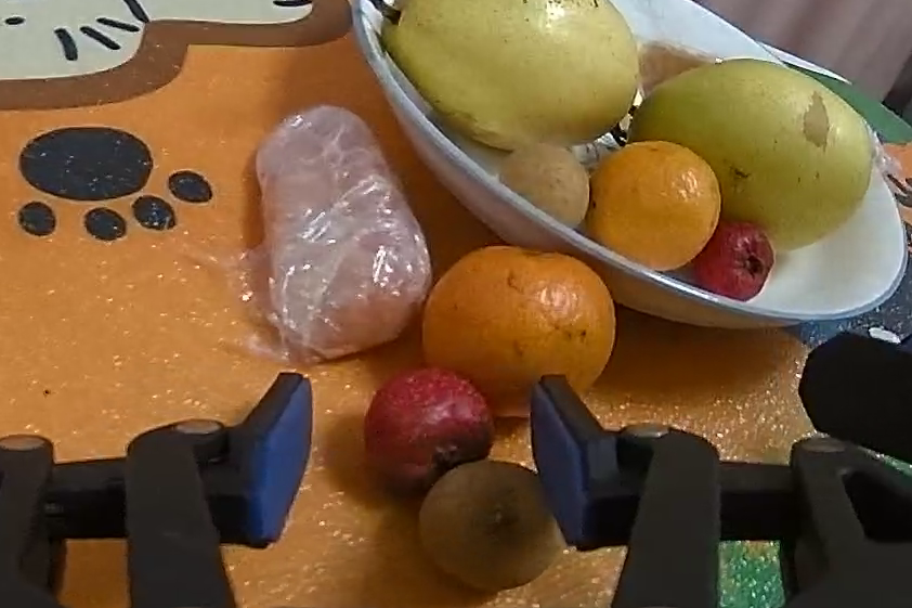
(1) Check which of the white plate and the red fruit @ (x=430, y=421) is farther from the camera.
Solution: the white plate
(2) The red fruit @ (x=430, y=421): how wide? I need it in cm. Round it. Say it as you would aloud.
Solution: three centimetres
